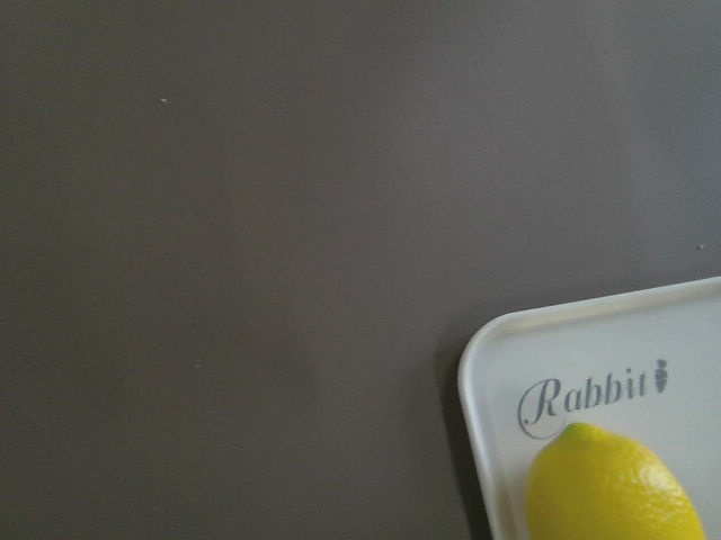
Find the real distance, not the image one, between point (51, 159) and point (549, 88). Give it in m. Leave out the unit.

0.257

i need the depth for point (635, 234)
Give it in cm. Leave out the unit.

28.3

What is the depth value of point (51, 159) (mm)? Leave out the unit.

240

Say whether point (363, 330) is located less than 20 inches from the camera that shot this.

Yes

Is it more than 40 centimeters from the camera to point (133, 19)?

No

